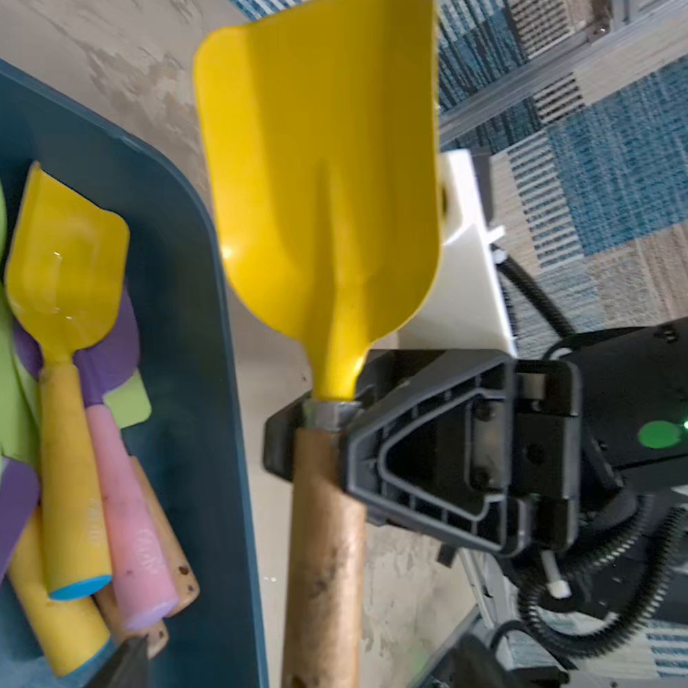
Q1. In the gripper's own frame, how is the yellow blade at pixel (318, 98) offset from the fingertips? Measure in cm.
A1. 0.3 cm to the right; 9.1 cm up; 9.0 cm forward

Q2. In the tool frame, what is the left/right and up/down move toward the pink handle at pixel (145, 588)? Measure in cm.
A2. 7.3 cm to the left; 9.0 cm down

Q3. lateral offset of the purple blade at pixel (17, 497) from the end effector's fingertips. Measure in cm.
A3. 13.1 cm to the left

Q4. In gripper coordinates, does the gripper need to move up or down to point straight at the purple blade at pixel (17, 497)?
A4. Down

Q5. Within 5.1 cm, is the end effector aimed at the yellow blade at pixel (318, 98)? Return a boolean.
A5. False

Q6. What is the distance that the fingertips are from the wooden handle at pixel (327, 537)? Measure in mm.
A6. 31 mm

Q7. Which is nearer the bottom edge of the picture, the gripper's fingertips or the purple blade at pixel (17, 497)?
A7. The gripper's fingertips

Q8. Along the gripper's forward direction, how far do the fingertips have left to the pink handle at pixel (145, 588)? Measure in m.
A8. 0.077 m

